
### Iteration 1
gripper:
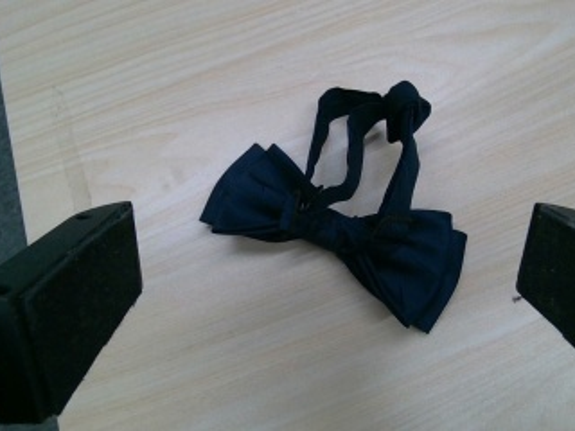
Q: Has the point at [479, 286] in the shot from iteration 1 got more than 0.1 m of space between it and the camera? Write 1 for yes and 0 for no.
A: 1

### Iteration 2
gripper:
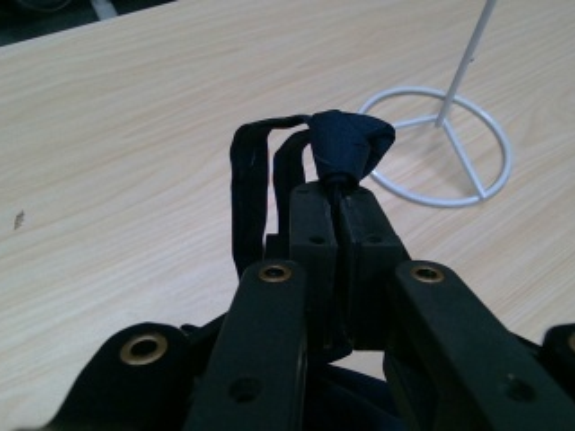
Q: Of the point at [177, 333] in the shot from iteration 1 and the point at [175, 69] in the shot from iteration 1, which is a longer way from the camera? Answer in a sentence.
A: The point at [175, 69] in the shot from iteration 1 is the more distant one.
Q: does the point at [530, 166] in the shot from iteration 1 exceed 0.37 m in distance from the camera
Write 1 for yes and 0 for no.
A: 0
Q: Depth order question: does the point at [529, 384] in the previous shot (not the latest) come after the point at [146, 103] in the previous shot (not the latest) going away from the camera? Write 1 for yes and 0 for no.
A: 0
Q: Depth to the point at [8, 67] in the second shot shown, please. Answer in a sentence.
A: That's 0.380 m.
